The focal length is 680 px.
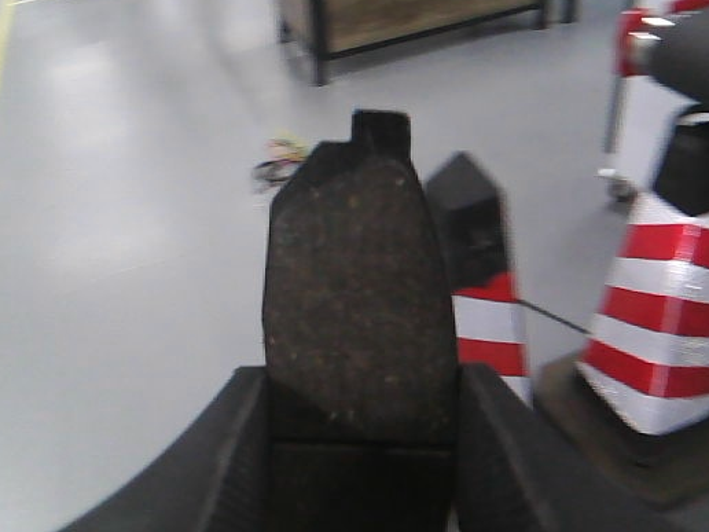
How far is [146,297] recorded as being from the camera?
6.018 ft

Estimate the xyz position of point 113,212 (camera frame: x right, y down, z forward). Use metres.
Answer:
(-0.783, -0.175, 2.212)

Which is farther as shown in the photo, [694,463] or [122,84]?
[122,84]

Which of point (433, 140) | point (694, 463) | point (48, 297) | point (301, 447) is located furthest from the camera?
point (433, 140)

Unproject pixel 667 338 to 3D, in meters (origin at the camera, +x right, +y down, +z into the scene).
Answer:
(0.500, 0.116, 1.090)

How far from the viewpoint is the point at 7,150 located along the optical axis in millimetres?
2670

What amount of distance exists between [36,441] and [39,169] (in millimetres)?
1355

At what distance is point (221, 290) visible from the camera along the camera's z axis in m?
1.818

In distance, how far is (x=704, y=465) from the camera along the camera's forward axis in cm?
120.6

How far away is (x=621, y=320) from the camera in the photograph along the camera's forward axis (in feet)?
3.851

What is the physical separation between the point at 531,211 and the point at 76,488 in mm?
1355

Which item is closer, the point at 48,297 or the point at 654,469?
the point at 654,469

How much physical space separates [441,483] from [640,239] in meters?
1.051

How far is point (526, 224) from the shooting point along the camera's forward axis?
1.909m

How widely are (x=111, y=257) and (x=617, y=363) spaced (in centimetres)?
143.1

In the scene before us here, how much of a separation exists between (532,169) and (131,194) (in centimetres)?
132.4

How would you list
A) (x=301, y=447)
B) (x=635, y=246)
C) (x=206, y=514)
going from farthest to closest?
(x=635, y=246) > (x=301, y=447) > (x=206, y=514)

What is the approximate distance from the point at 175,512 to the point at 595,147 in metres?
2.285

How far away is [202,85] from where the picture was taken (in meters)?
2.990

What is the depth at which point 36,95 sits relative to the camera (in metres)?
3.107

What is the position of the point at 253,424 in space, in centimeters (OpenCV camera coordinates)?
(-1.7, 2.6, 11.3)

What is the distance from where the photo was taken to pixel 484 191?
0.891 m

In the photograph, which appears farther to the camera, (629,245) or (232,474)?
(629,245)
